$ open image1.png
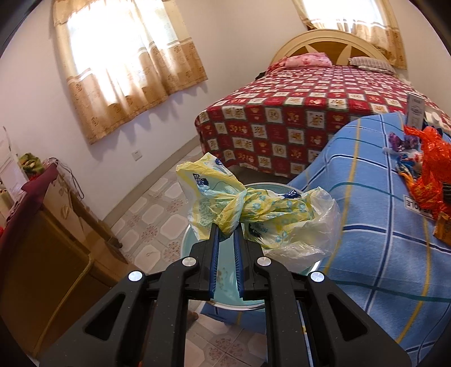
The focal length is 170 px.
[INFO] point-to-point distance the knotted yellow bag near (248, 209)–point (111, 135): 1580 mm
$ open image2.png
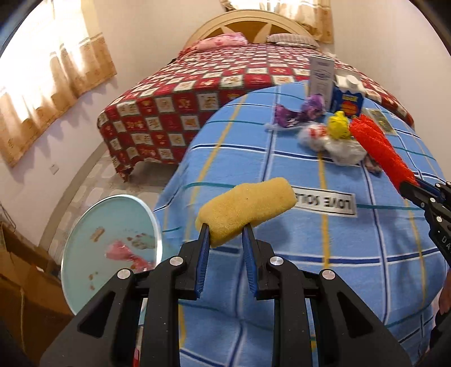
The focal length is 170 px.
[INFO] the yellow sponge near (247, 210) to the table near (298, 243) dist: 79 mm
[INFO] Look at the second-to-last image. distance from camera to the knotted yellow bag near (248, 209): 112 mm
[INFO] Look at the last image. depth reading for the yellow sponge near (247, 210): 117 mm
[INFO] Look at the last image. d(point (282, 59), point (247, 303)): 1145 mm
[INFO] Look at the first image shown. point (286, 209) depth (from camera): 110 mm
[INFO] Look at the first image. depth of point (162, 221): 1221 mm
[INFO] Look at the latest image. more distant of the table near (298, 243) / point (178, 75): point (178, 75)
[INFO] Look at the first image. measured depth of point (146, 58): 1181 mm
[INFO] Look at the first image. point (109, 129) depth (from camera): 1153 mm
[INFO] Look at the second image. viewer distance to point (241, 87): 559 mm
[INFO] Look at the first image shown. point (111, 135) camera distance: 1241 mm
